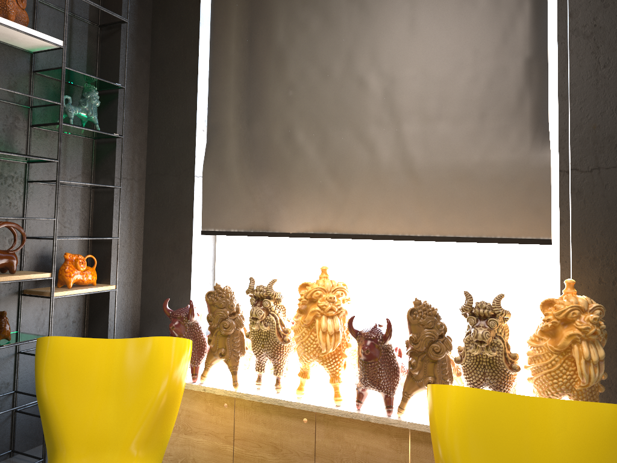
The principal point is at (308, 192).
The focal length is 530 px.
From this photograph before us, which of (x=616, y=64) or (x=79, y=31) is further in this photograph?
(x=79, y=31)

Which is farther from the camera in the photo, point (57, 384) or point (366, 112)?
point (366, 112)

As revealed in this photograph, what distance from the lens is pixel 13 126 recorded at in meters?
3.13

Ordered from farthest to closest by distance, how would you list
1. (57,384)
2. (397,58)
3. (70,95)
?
(70,95) → (397,58) → (57,384)

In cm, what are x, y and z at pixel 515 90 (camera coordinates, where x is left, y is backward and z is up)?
(-111, -285, 55)

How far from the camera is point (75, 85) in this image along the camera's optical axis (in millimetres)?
3535

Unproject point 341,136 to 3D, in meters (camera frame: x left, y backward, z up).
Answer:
(-0.20, -3.25, 0.34)

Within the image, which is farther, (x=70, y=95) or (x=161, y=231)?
(x=161, y=231)

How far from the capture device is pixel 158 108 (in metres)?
3.87

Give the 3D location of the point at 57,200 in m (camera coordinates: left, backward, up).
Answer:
(1.45, -3.08, -0.04)

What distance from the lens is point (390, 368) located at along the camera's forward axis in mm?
2390

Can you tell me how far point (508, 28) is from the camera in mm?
2882

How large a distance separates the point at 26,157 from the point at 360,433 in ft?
7.37

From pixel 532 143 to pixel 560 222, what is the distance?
43cm

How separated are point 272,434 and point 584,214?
1.83 m

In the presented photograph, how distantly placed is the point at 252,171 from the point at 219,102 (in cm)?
55

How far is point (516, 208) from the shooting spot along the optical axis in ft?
9.18

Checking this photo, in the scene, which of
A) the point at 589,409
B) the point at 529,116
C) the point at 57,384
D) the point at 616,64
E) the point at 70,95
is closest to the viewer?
the point at 589,409

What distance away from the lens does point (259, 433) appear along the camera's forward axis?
8.74 ft

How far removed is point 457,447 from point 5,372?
2.67 m

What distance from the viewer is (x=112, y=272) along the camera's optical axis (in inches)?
141

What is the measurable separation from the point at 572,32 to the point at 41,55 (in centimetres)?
302

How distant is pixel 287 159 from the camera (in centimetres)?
336
